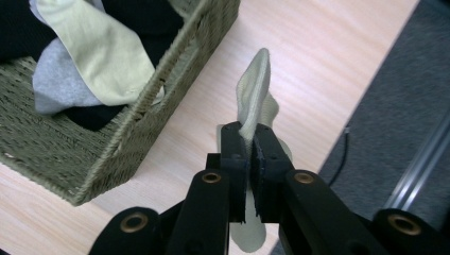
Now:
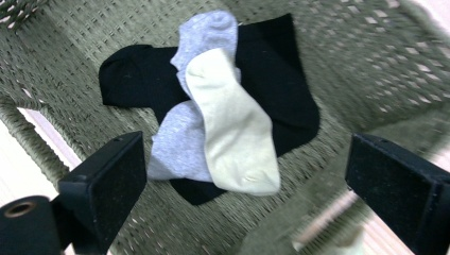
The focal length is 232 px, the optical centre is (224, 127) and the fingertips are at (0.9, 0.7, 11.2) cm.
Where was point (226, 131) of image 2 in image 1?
[92, 50]
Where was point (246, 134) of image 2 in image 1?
[117, 51]
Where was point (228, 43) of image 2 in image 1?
out of view
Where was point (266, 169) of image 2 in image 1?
[147, 80]
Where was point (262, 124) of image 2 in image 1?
[129, 39]
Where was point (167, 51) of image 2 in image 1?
out of view
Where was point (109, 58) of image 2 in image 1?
out of view
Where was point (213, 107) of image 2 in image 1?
[65, 25]
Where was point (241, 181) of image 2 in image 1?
[124, 93]
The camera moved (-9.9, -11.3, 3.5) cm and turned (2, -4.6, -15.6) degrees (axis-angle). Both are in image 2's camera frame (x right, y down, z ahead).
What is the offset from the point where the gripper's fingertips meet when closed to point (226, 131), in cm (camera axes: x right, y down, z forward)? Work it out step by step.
Same point in image 1: (92, 50)
Lens distortion: small
Without the rotation = (92, 50) rotated by (-2, 4.6, 15.6) degrees = (140, 33)
Parallax in y = 33 - 131 = -98 px
Pixels from centre = 33 - 127 = -94 px
Depth = (focal length * move down - pixels from centre * move ahead) / parallax = (232 * (-11.3) - (-94) * 3.5) / (-98) = (-2621.6 - (-329)) / (-98) = -2292.6 / (-98) = 23.4 cm
Right of the camera = (x - centre x) * depth / focal length = (226 - 224) * 23.4 / 232 = 0.2 cm
Down from the camera = (y - centre y) * depth / focal length = (131 - 127) * 23.4 / 232 = 0.4 cm
From the fingertips = (right, down, depth) - fingertips = (0.2, 0.4, 23.4) - (0.9, 0.7, 11.2) = (-0.7, -0.3, 12.2) cm
If I closed now, would that point be between the fingertips? no
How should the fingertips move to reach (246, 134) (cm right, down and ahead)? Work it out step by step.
Same point in image 1: (117, 51)
Lens distortion: small
Without the rotation = (117, 51) rotated by (-2, 4.6, 15.6) degrees = (162, 39)
Parallax in y = 39 - 134 = -95 px
Pixels from centre = 39 - 127 = -88 px
Depth = (focal length * move down - pixels from centre * move ahead) / parallax = (232 * (-11.3) - (-88) * 3.5) / (-95) = (-2621.6 - (-308)) / (-95) = -2313.6 / (-95) = 24.4 cm
Right of the camera = (x - centre x) * depth / focal length = (246 - 224) * 24.4 / 232 = 2.3 cm
Down from the camera = (y - centre y) * depth / focal length = (134 - 127) * 24.4 / 232 = 0.7 cm
From the fingertips = (right, down, depth) - fingertips = (2.3, 0.7, 24.4) - (0.9, 0.7, 11.2) = (1.4, 0.0, 13.2) cm
If I closed now, would that point be between the fingertips? no
